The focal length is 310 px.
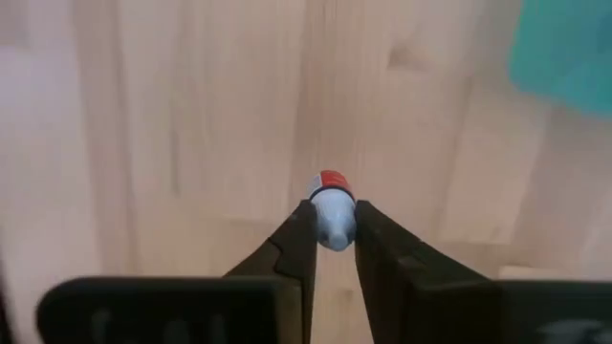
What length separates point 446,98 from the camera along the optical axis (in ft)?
0.532

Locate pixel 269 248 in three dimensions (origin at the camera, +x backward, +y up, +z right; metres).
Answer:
(-0.071, -0.017, -0.009)

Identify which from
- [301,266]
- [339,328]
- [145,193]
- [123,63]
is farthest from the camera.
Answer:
[339,328]

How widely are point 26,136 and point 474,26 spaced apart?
0.240m

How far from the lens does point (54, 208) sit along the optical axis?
0.179m

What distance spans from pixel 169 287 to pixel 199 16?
0.488 feet

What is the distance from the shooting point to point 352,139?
0.169 meters

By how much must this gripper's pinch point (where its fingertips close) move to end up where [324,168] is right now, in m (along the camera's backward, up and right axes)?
(-0.064, 0.021, 0.000)

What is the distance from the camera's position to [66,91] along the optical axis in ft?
0.523

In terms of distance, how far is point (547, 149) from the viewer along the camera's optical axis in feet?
0.560

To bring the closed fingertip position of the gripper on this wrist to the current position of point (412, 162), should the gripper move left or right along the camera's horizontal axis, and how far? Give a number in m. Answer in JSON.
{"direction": "right", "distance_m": 0.048}

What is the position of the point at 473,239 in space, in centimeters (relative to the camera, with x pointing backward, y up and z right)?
(-18.7, -4.0, 10.1)

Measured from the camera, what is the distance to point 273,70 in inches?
6.20

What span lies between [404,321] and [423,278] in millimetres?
10

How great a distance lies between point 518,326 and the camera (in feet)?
0.118

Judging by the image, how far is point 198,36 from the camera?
152mm

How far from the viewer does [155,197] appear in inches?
6.98

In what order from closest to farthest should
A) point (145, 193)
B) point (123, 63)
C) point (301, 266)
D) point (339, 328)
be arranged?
point (301, 266), point (123, 63), point (145, 193), point (339, 328)

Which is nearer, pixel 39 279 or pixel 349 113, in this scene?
pixel 349 113

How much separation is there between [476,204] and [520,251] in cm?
4.6

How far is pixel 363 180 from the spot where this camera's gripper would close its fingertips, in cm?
7.1

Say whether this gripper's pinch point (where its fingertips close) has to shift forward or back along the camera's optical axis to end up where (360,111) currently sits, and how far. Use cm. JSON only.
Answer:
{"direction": "forward", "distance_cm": 5.5}

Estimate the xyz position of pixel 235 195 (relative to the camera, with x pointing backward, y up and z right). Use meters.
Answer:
(-0.177, -0.013, -0.040)

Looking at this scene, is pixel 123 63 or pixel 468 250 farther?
pixel 468 250

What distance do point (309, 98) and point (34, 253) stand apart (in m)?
0.190

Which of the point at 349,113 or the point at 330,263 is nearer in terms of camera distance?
the point at 349,113

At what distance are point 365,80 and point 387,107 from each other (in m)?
0.018
